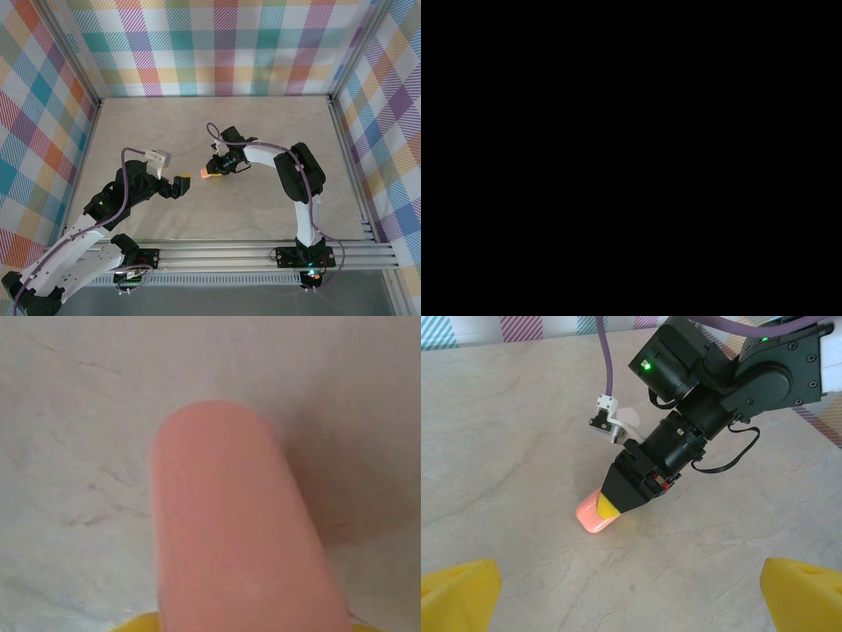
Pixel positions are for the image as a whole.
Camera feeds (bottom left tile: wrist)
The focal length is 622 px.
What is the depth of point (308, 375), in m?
0.102
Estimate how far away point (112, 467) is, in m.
0.147
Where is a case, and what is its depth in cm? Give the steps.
Position in the image: (238, 563)
Edge pixels: (158, 588), (332, 572)
Span in pixels = √((332 − 158)² + (588 − 572)²) = 175 px
Real span ≈ 2.0 cm
Distance from the camera = focal length × real span / span in pixels = 622 × 2.0 / 175 = 7.1 cm
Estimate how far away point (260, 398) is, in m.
0.111
